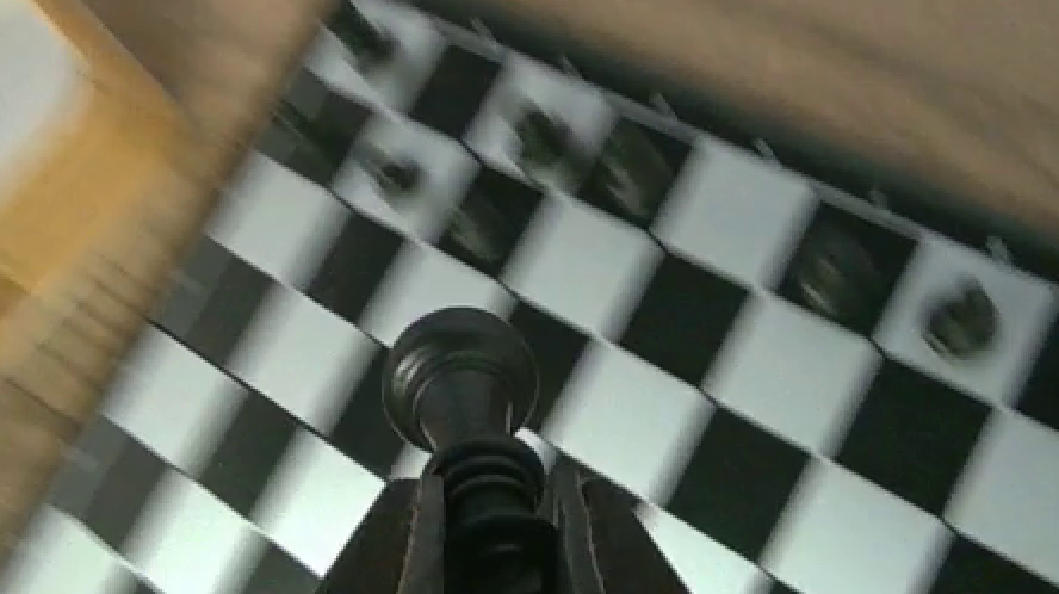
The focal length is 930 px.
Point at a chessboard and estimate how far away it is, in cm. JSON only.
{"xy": [919, 437], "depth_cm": 22.8}
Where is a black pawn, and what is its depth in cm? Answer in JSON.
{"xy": [960, 330], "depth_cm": 22.8}
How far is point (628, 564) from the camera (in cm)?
7.2
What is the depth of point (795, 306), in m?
0.245
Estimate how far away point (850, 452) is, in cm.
23.2
